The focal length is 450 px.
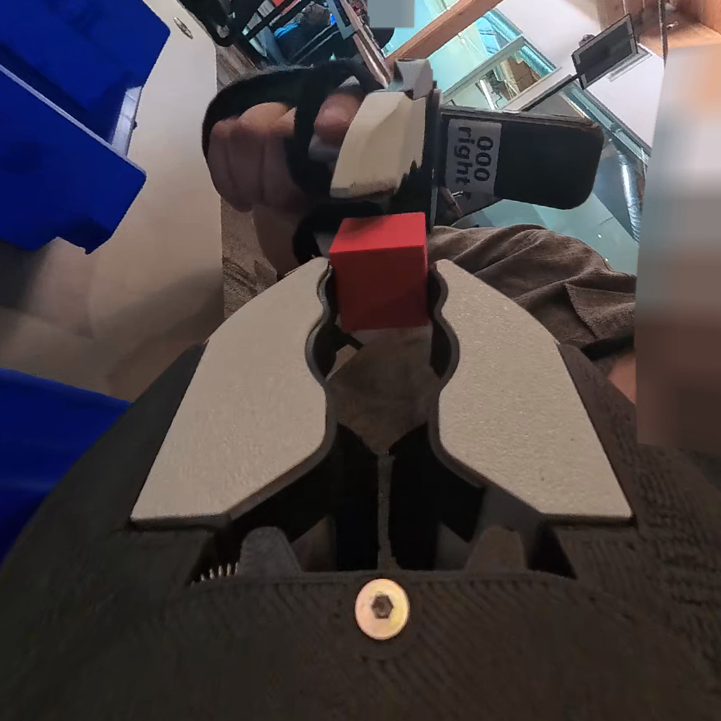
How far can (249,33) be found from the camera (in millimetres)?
3239

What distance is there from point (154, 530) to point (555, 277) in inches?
17.42

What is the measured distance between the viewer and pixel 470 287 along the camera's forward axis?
0.355 feet

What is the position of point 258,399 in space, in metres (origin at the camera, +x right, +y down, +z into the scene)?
(-0.018, 0.006, 0.084)

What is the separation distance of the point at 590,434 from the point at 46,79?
1.537 ft

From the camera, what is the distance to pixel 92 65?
352 millimetres

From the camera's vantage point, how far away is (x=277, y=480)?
71 millimetres

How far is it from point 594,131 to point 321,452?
0.211m

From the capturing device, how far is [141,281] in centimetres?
34.7

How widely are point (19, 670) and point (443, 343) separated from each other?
0.080 m

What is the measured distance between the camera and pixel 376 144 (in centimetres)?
12.7

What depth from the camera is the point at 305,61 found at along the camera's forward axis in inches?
145.10

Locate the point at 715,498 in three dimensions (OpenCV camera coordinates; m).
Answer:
(0.051, 0.019, 0.065)

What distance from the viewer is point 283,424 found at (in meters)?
0.079

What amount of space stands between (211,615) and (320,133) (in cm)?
15.5

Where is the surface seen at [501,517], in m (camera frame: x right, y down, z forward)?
(0.021, 0.022, 0.068)

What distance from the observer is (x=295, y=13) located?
4.111 m

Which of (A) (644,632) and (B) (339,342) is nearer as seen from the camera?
(A) (644,632)

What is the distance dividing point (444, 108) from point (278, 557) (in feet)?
0.809
